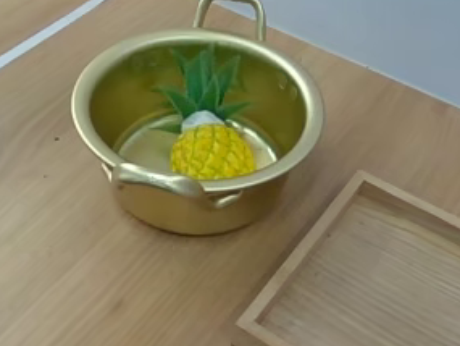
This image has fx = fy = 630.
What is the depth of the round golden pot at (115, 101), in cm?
46.8
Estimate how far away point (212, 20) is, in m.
0.598
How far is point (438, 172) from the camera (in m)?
0.486
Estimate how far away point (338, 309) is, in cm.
38.9
